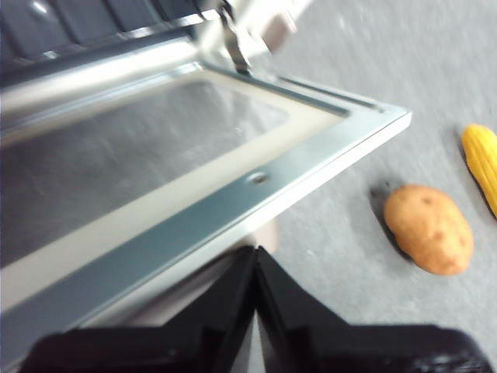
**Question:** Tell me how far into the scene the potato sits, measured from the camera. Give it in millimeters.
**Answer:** The photo places the potato at a depth of 315 mm.

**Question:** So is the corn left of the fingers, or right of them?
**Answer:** To reach the corn, the hand has to go right.

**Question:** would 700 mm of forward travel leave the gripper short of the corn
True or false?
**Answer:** False.

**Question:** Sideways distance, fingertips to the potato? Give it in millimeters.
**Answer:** The left-right offset of the potato with respect to the end effector is 154 mm to the right.

